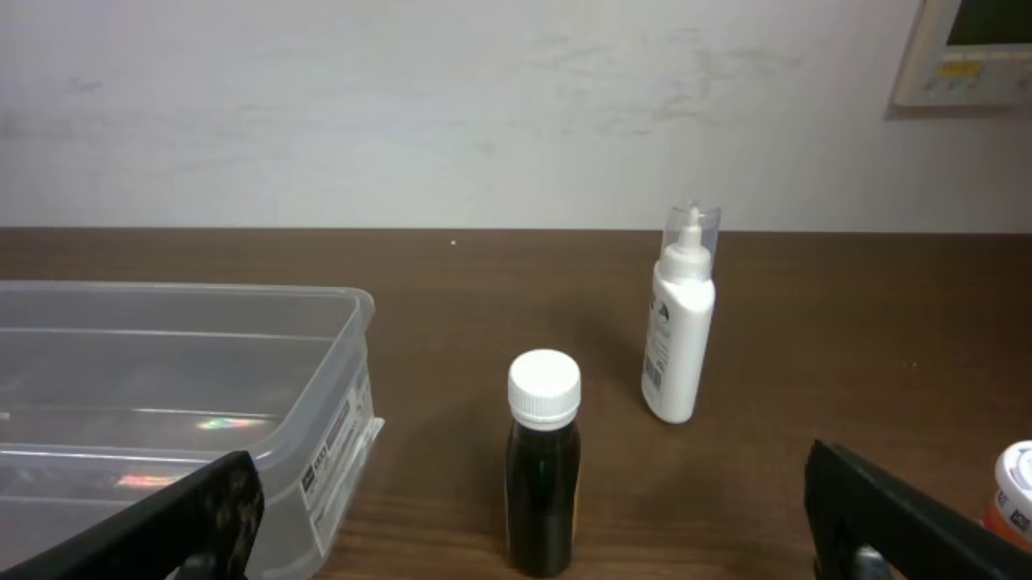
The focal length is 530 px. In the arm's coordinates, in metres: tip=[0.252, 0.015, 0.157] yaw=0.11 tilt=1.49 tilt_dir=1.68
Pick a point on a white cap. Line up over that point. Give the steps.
White cap: pixel (542, 371)
Where the gripper would land: below the image
Error right in the image ≈ 0.011 m
Error up in the image ≈ 0.103 m
Image right, in the arm's axes = (cos(yaw), sin(yaw)) = (cos(0.11), sin(0.11)) = (0.994, 0.110)
Image up, in the arm's axes = (-sin(yaw), cos(yaw)) = (-0.110, 0.994)
Move = error right * image right + error up * image up = 0.011 * (0.994, 0.110) + 0.103 * (-0.110, 0.994) = (0.000, 0.104) m
Goal = tip + move = (0.252, 0.015) + (0.000, 0.104) = (0.252, 0.119) m
Distance to move = sqrt(0.000^2 + 0.104^2) = 0.104 m
Lined up already (within 0.02 m)? 0.104 >= 0.02, so no
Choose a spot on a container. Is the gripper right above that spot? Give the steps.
Container: pixel (163, 376)
Where the gripper would land: below the image
Error right in the image ≈ -0.235 m
Error up in the image ≈ 0.206 m
Image right, in the arm's axes = (cos(yaw), sin(yaw)) = (cos(0.11), sin(0.11)) = (0.994, 0.110)
Image up, in the arm's axes = (-sin(yaw), cos(yaw)) = (-0.110, 0.994)
Move = error right * image right + error up * image up = -0.235 * (0.994, 0.110) + 0.206 * (-0.110, 0.994) = (-0.256, 0.179) m
Goal = tip + move = (0.252, 0.015) + (-0.256, 0.179) = (-0.004, 0.194) m
Distance to move = sqrt((-0.256)^2 + 0.179^2) = 0.312 m
Lined up (within 0.02 m)? 0.312 >= 0.02, so no
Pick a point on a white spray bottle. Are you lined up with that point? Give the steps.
White spray bottle: pixel (682, 282)
Where the gripper would land: below the image
Error right in the image ≈ 0.095 m
Error up in the image ≈ 0.194 m
Image right, in the arm's axes = (cos(yaw), sin(yaw)) = (cos(0.11), sin(0.11)) = (0.994, 0.110)
Image up, in the arm's axes = (-sin(yaw), cos(yaw)) = (-0.110, 0.994)
Move = error right * image right + error up * image up = 0.095 * (0.994, 0.110) + 0.194 * (-0.110, 0.994) = (0.073, 0.203) m
Goal = tip + move = (0.252, 0.015) + (0.073, 0.203) = (0.325, 0.218) m
Distance to move = sqrt(0.073^2 + 0.203^2) = 0.216 m
Lined up (within 0.02 m)? 0.216 >= 0.02, so no
